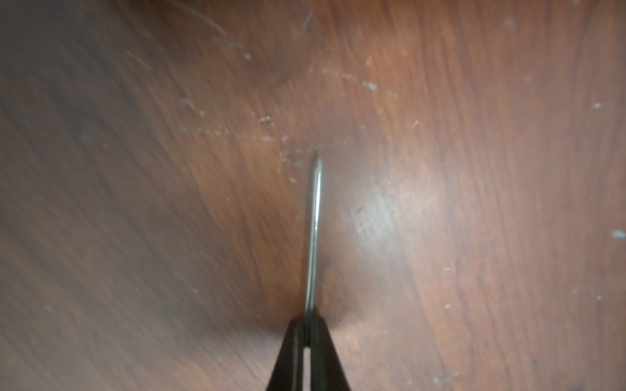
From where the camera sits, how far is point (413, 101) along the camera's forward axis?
71mm

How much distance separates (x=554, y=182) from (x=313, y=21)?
102mm

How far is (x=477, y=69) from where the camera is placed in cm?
6.9

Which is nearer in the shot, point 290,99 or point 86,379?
point 290,99

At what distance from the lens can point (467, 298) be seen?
97 millimetres

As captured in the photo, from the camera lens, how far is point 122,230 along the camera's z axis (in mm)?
77

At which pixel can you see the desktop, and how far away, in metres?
(474, 202), 0.083 metres

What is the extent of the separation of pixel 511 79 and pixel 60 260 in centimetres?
16.4

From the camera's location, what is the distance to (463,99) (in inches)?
2.80

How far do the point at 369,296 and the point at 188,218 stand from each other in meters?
0.076

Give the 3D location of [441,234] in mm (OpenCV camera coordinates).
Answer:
(52, 14, 86)

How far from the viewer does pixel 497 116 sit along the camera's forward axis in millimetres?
74

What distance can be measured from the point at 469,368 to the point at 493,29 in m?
0.138

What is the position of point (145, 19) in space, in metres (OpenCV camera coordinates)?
(-0.045, -0.045, 0.060)

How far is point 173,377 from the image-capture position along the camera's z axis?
0.322 feet

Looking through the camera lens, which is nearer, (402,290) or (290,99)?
(290,99)

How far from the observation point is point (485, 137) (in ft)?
0.248
